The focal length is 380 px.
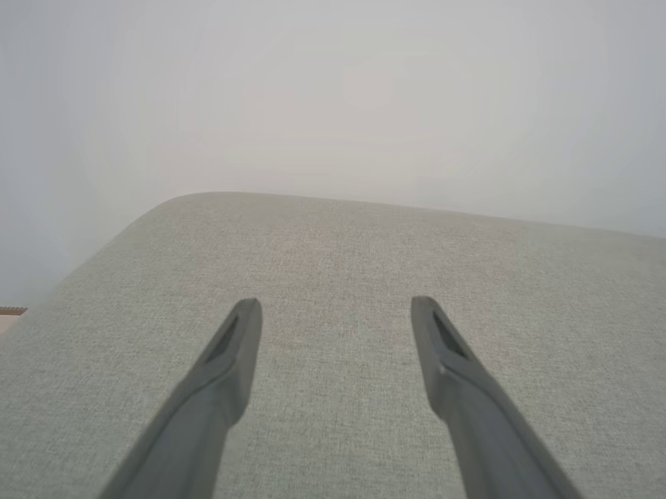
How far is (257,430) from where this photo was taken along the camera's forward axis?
0.226 m

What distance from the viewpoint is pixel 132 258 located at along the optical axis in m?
0.379

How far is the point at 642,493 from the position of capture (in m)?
0.201

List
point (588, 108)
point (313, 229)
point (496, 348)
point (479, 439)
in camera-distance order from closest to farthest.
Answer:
1. point (479, 439)
2. point (496, 348)
3. point (313, 229)
4. point (588, 108)

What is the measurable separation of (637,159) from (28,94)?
3.516ft

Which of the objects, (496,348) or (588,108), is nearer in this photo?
(496,348)

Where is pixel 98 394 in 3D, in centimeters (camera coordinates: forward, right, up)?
(24.2, -15.0, -9.3)

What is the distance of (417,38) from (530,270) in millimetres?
400

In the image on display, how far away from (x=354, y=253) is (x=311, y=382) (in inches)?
6.22

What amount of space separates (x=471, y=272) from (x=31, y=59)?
0.780 meters

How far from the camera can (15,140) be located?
706mm

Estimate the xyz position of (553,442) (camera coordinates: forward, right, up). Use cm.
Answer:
(22.2, 13.3, -11.7)

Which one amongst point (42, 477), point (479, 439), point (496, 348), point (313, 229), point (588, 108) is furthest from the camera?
point (588, 108)

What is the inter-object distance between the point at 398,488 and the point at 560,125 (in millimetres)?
624

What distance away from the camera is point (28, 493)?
190 millimetres

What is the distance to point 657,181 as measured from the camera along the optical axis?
637 millimetres

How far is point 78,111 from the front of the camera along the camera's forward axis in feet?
2.193

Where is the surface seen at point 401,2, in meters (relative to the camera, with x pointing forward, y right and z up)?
(0.540, 0.099, 0.361)

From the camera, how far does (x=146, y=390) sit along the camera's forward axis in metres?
0.245

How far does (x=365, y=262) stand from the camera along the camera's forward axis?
368mm

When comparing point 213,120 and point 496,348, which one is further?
point 213,120

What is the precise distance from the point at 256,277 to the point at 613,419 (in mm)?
285

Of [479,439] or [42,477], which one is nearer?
[479,439]
